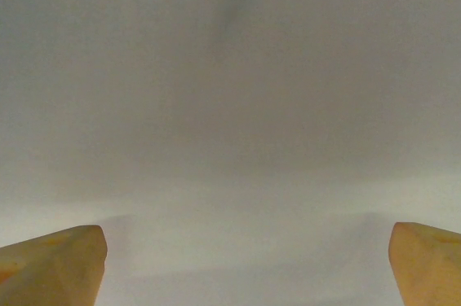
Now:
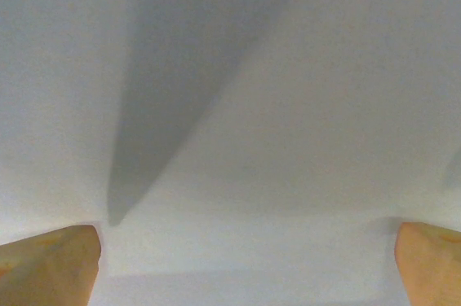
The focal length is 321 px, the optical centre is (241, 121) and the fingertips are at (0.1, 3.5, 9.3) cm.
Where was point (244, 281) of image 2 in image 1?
[244, 275]
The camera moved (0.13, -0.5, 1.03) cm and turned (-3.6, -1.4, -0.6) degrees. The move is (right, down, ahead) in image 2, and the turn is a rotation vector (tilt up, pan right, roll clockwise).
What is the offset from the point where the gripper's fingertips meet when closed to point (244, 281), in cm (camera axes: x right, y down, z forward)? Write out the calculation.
Same point in image 1: (244, 275)
Lens distortion: small
With the camera's turn undone = (244, 275) rotated by (3.6, 1.4, 0.6) degrees = (250, 251)
Disparity in y = 251 - 281 = -30 px
Pixels from centre = 251 - 121 = 130 px
Depth = (focal length · move down - pixels from centre · move ahead) / disparity = (321 · (-0.5) - 130 · 1.03) / (-30) = (-160.5 - 133.9) / (-30) = -294.4 / (-30) = 9.8 cm
Right of the camera = (x - centre x) · depth / focal length = (244 - 241) · 9.8 / 321 = 0.1 cm
Down from the camera = (y - centre y) · depth / focal length = (281 - 121) · 9.8 / 321 = 4.9 cm
From the fingertips = (right, down, depth) - fingertips = (0.1, 4.9, 9.8) - (0.1, 3.5, 9.3) = (0.0, 1.4, 0.5) cm
Would closing now pinch that exact spot? maybe
